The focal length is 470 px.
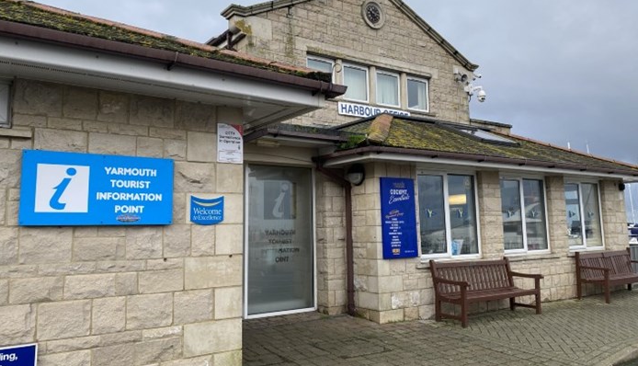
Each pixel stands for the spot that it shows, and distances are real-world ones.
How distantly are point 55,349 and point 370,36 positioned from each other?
974 cm

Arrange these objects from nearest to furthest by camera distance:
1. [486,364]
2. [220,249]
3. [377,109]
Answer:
[220,249] < [486,364] < [377,109]

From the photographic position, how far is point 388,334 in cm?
720

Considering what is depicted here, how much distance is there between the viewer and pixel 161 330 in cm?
419

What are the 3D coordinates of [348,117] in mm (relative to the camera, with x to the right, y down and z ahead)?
(685, -1504, 10798)

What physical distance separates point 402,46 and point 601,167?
563cm

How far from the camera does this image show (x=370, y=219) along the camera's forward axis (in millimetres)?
8111

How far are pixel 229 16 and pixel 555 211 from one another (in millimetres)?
8280

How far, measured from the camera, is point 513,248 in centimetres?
1005

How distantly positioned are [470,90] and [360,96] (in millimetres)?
3803

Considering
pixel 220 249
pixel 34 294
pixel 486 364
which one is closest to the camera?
pixel 34 294

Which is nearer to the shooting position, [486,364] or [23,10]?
[23,10]

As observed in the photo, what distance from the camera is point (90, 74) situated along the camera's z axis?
373 centimetres

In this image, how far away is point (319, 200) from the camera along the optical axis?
8.81 meters

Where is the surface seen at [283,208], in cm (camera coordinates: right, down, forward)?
(-65, 47, 873)

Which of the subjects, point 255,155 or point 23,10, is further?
point 255,155

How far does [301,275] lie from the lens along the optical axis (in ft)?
28.7

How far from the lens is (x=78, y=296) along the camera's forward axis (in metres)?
3.87

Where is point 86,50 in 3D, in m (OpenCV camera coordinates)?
(-1.71, -0.98, 3.52)

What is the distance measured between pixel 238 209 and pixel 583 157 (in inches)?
423

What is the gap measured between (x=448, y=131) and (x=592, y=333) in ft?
16.3

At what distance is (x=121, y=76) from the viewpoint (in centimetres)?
374

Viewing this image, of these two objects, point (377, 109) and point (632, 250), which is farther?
point (632, 250)
